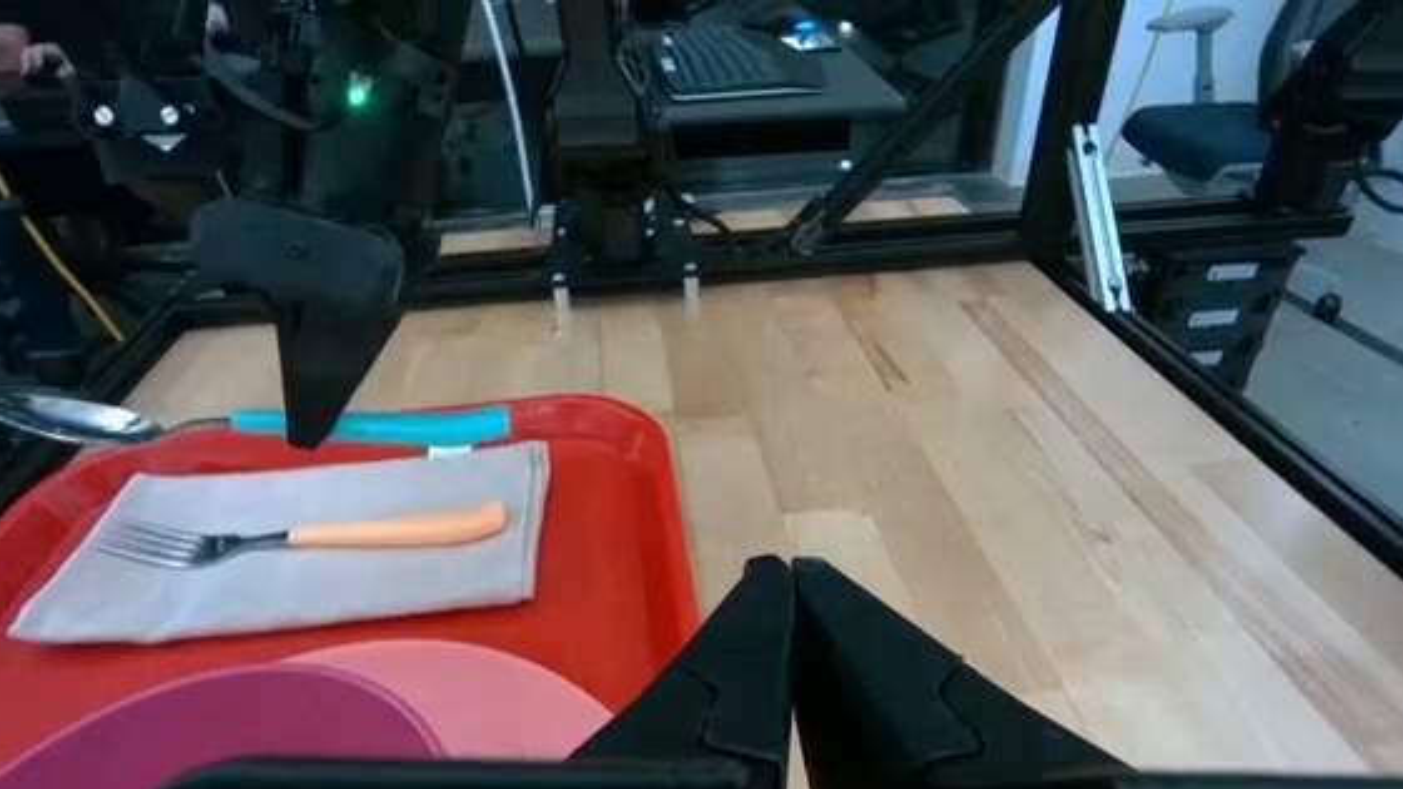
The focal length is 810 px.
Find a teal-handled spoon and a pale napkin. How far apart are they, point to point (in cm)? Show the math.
Teal-handled spoon: at (369, 427), depth ≈ 49.0 cm
Pale napkin: at (281, 564), depth ≈ 40.9 cm
Difference across the image ≈ 7.4 cm
Depth difference = 49.0 − 40.9 = 8.1 cm
Total distance = √(difference across the image² + depth difference²) = √(7.4² + 8.1²) = 11.0 cm
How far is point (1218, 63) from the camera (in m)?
2.351
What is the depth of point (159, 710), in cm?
24.7
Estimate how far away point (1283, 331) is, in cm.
214.4
